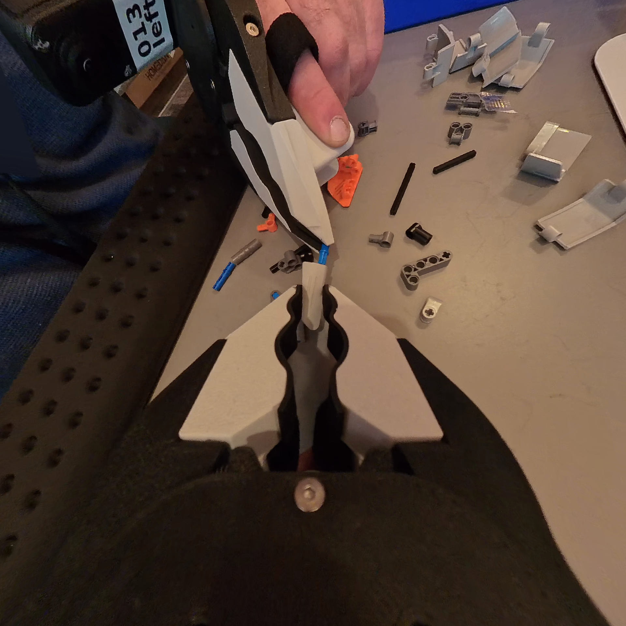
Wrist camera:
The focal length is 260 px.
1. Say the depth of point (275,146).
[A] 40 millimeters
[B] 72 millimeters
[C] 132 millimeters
C
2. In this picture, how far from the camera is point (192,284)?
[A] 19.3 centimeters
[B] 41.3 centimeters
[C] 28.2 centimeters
A
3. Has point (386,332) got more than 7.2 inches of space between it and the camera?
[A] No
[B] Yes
A
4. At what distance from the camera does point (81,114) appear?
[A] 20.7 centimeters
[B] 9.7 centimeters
A
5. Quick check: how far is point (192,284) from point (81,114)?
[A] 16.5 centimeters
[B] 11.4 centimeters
A
